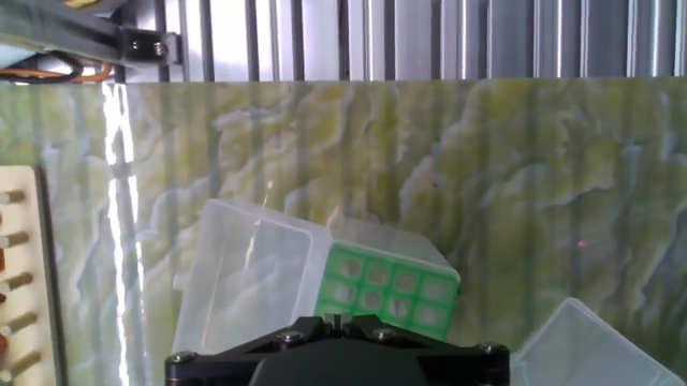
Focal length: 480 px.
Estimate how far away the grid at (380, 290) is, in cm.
29.6
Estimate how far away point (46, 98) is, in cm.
43.4
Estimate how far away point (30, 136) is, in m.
0.44
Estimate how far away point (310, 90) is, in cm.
42.2
